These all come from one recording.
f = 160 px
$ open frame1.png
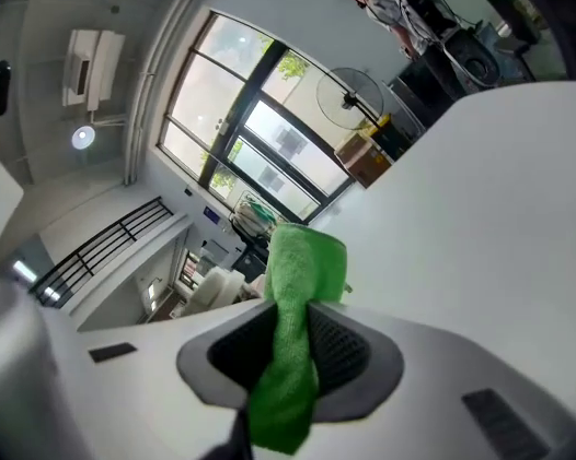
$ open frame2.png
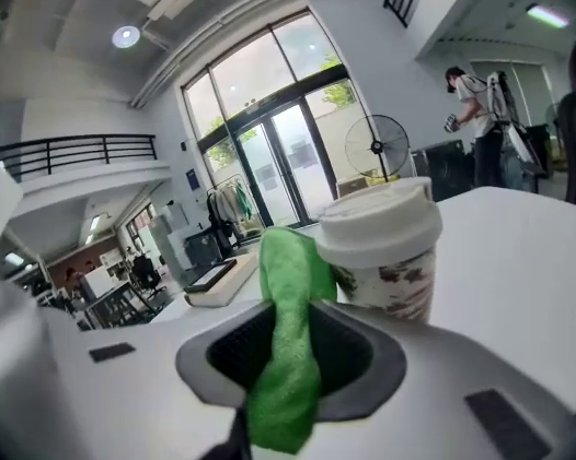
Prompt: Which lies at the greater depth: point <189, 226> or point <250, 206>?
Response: Point <189, 226>, I'd say.

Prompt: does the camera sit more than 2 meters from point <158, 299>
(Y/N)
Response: Y

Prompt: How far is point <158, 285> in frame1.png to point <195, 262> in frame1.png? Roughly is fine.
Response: Estimated: 1.5 meters.

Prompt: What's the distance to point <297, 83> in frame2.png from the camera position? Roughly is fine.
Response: Its depth is about 2.4 meters.

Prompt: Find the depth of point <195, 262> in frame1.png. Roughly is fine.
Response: Point <195, 262> in frame1.png sits about 5.4 meters away.

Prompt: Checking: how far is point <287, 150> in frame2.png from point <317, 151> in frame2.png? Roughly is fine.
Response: I get 0.6 meters.

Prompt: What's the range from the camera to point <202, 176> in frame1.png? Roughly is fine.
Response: I'd say 3.6 meters.

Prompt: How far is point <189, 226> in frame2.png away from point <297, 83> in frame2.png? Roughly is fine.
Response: 3.9 meters or so.

